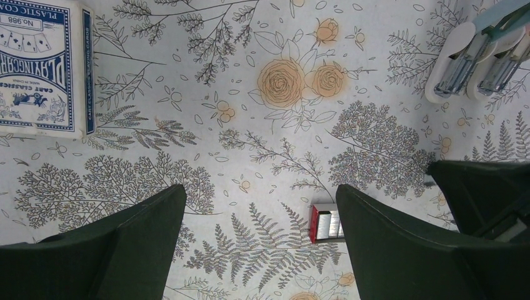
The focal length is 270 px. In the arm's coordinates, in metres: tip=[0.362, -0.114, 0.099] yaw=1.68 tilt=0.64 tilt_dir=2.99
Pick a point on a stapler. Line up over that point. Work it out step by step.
Stapler: at (484, 51)
Going straight down, the gripper lands at: (244, 149)
Gap right in the image ≈ 0.200 m
Gap up in the image ≈ 0.083 m
Image right, in the arm's axes = (cos(yaw), sin(yaw)) = (cos(1.68), sin(1.68)) = (-0.109, 0.994)
Image up, in the arm's axes = (-sin(yaw), cos(yaw)) = (-0.994, -0.109)
Move = gap right × image right + gap up × image up = 0.200 × (-0.109, 0.994) + 0.083 × (-0.994, -0.109) = (-0.104, 0.190) m
New position = tip + move = (0.362, -0.114) + (-0.104, 0.190) = (0.258, 0.076) m
Length of the move = √((-0.104)² + 0.190²) = 0.217 m
Lined up before the move (within 0.02 m)? 0.217 ≥ 0.02, so no
